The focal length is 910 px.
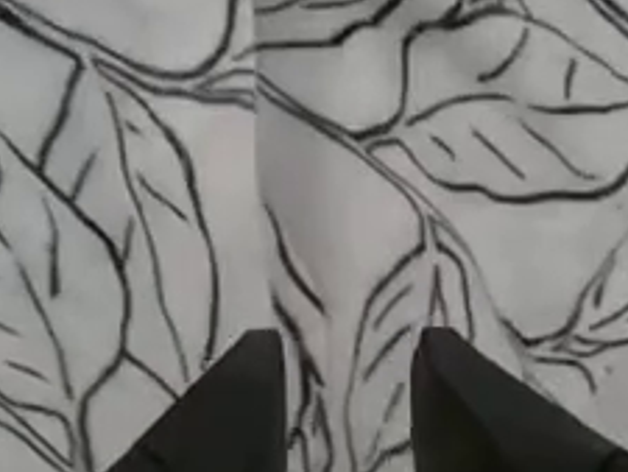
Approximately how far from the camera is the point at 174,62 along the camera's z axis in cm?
13.6

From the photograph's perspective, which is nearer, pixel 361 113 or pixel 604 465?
pixel 604 465

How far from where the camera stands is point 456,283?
159 millimetres

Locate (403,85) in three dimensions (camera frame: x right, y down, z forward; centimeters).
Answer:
(1.5, -2.5, 15.2)

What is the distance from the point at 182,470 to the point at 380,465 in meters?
0.095

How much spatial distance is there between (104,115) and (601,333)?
0.319ft

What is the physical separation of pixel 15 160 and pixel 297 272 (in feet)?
0.159

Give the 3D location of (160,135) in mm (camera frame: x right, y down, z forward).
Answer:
(-24, -16, 138)

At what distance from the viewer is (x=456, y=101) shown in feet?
0.505

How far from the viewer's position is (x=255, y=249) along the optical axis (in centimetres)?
14.5

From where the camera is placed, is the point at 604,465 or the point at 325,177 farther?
the point at 325,177

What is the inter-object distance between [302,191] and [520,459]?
7.6cm

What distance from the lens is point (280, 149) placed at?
0.148 m

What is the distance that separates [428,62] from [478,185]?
0.075 feet

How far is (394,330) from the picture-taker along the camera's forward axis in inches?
6.17

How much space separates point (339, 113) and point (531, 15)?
1.43 inches

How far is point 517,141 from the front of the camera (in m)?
0.158

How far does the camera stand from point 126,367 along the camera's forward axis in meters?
0.144

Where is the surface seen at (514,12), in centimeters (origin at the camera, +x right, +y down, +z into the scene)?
(3.3, -3.7, 15.2)

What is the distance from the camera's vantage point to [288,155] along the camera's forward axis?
14.8 cm
